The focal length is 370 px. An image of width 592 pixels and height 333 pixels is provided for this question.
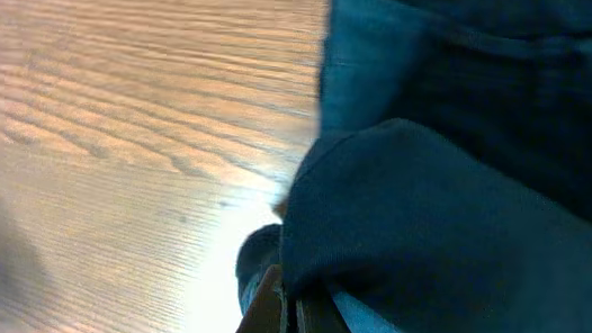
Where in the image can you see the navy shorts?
[473, 183]

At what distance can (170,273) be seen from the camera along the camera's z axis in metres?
0.299

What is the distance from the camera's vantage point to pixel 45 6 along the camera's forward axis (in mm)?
294

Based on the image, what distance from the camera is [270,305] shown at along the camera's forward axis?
71 mm

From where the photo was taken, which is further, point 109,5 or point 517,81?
point 109,5

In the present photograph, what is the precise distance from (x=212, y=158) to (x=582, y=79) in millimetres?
233

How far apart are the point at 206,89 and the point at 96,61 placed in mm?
102

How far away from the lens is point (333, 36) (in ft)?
0.769

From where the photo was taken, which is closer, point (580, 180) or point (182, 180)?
point (580, 180)

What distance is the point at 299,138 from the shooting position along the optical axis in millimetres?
253

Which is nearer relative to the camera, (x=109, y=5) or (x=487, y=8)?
(x=487, y=8)

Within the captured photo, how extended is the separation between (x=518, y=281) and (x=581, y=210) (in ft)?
0.174

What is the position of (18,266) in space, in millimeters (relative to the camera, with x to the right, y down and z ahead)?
(-266, 95, 344)

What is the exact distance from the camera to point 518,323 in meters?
0.200

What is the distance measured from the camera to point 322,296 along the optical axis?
0.243 ft

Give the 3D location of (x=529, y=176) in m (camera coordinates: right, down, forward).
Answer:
(0.134, 0.005, 0.210)

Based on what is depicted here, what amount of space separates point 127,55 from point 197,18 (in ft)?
0.218

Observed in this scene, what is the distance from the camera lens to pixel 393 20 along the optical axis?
22.2 cm
